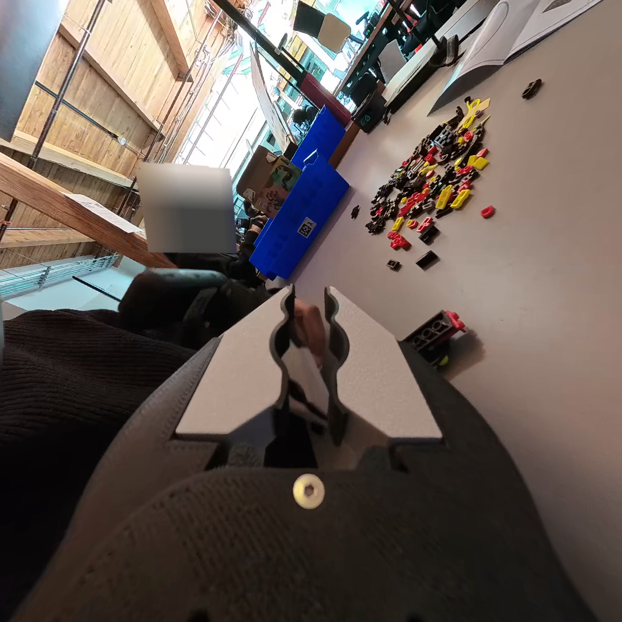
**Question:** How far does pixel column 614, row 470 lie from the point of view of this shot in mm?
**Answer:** roughly 89 mm

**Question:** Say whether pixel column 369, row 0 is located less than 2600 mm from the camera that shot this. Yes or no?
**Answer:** no

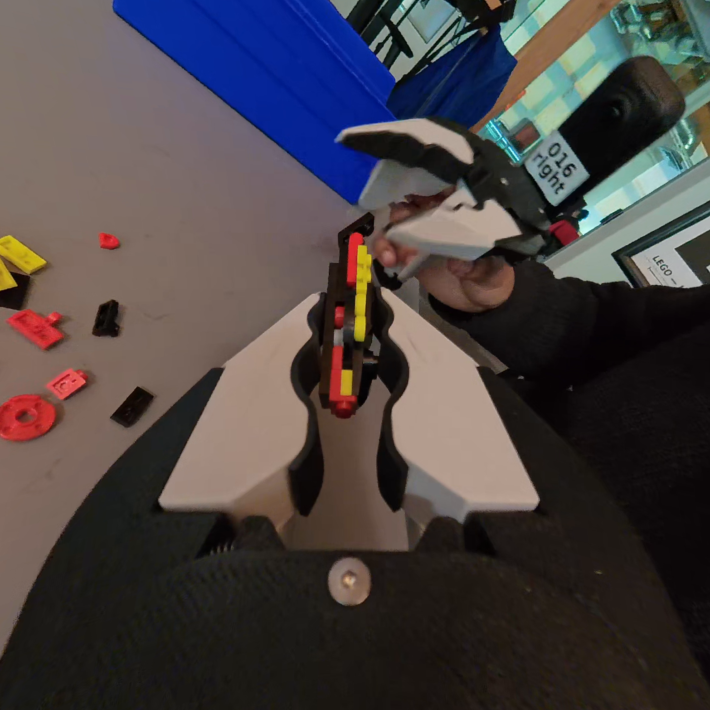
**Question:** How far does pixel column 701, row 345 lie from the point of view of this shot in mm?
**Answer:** roughly 270 mm

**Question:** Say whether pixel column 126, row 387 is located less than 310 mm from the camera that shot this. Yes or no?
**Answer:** yes

